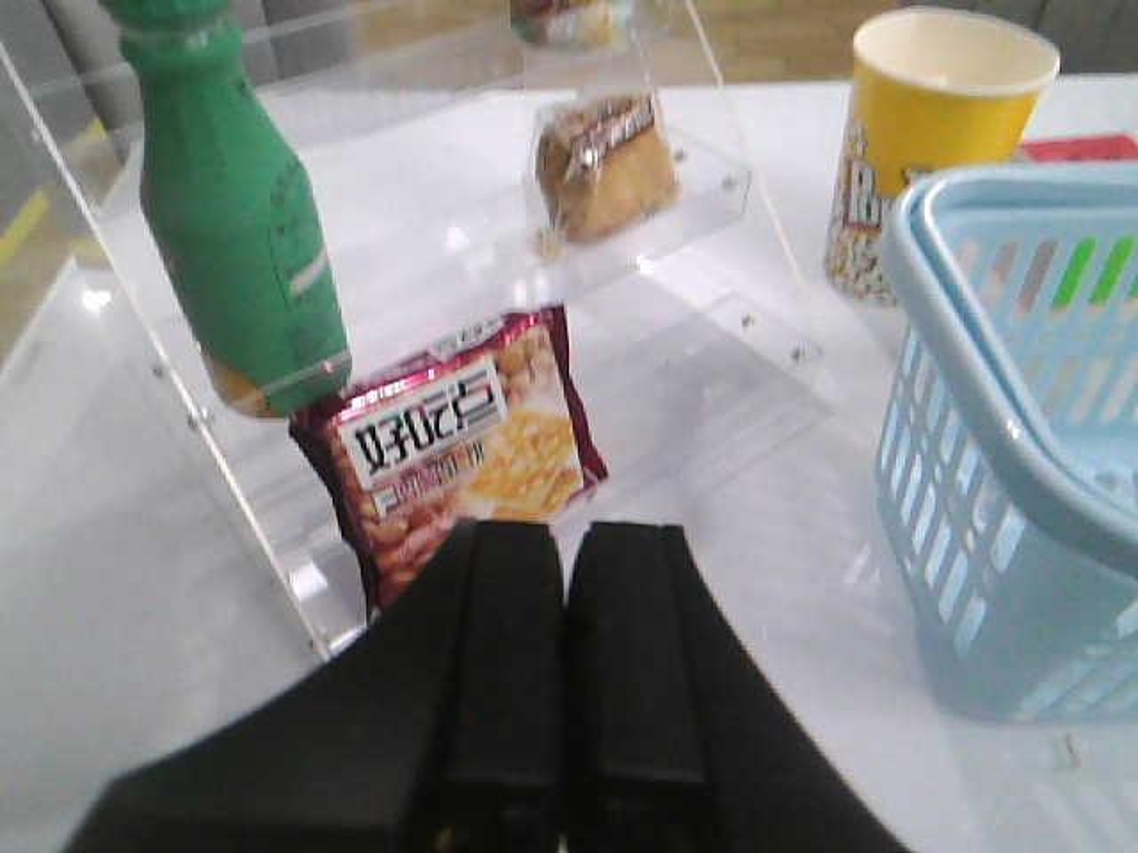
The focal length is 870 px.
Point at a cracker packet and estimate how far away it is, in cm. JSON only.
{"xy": [472, 427], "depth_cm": 41.5}
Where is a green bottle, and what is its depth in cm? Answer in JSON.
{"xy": [226, 191], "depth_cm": 33.1}
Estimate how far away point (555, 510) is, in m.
0.474
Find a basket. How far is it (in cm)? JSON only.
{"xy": [1009, 262], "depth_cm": 43.4}
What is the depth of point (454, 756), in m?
0.073
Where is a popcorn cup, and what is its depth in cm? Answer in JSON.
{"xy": [937, 80], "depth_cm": 50.9}
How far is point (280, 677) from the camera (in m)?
0.427
